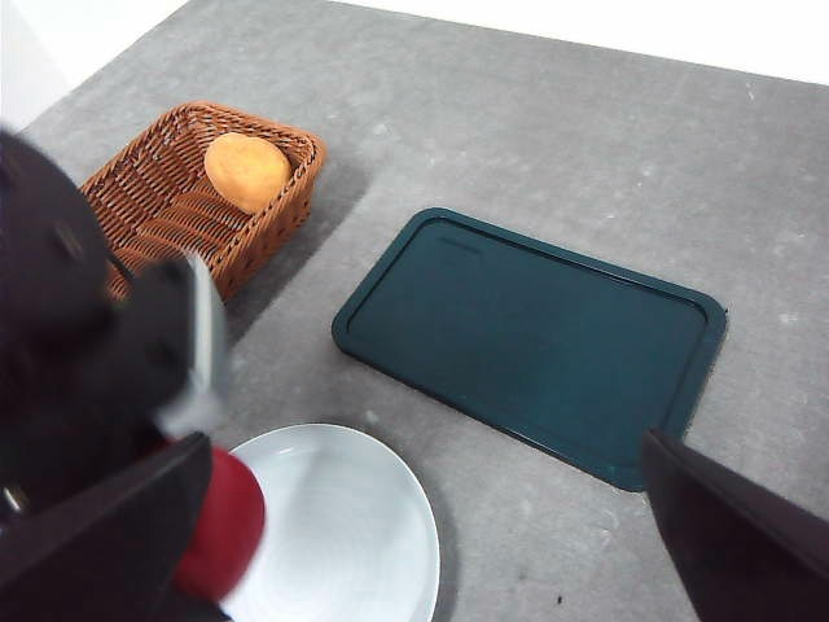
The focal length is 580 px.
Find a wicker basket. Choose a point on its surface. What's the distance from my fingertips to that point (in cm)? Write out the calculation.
Where the fingertips would meet: at (429, 449), depth ~ 12.3 cm
Wicker basket: at (157, 209), depth ~ 58.1 cm
Forward = object depth - fingertip depth = 58.1 - 12.3 = 45.8 cm
Right of the fingertips ~ -26.6 cm
Down from the fingertips ~ -12.9 cm
Total distance = sqrt(forward**2 + right**2 + down**2) = sqrt(45.8**2 + (-26.6)**2 + (-12.9)**2) = 54.5 cm
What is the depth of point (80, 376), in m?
0.177
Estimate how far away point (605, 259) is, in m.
0.479
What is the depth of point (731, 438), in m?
0.382
